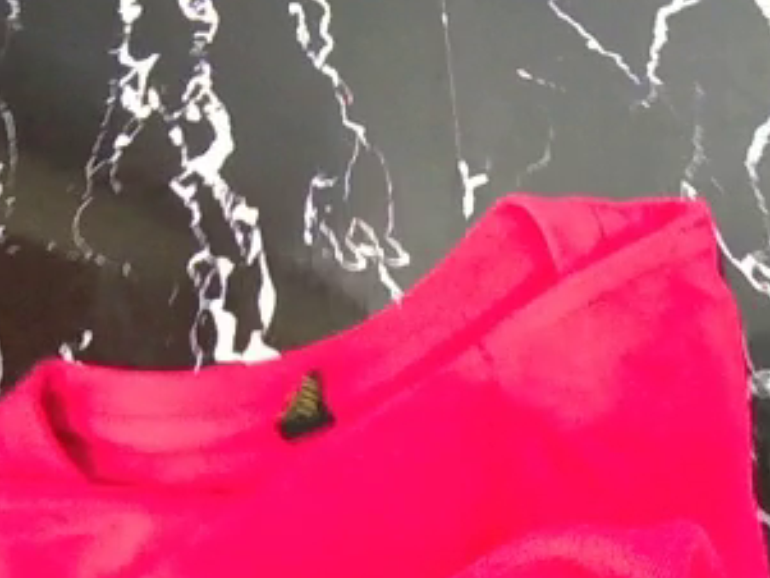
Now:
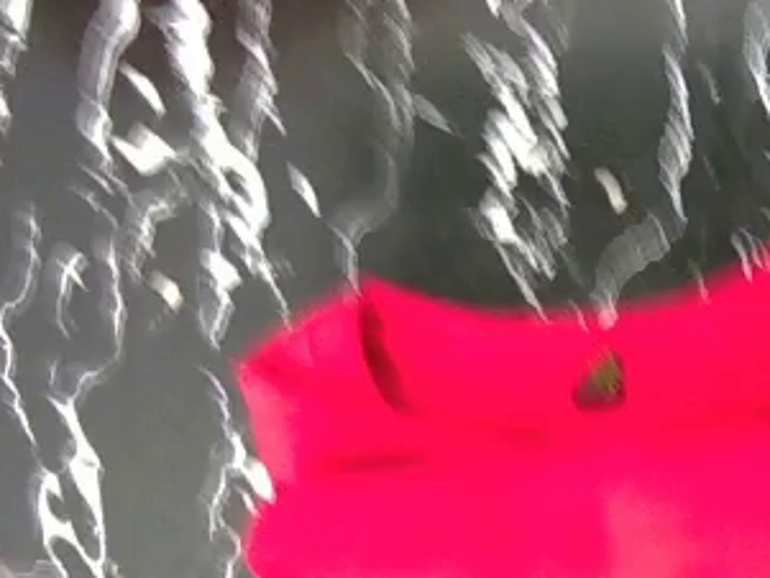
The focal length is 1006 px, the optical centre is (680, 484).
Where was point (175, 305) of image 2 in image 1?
out of view
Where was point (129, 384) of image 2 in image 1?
out of view
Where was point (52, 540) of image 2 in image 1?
out of view
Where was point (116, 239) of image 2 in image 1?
out of view
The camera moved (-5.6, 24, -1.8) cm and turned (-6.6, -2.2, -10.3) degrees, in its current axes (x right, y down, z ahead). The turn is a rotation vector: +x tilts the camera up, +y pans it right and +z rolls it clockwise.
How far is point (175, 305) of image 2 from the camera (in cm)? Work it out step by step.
In image 1: out of view, so can't triangulate
Estimated depth: about 33.4 cm
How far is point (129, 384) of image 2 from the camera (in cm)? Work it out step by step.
In image 1: out of view, so can't triangulate
Estimated depth: about 33.8 cm
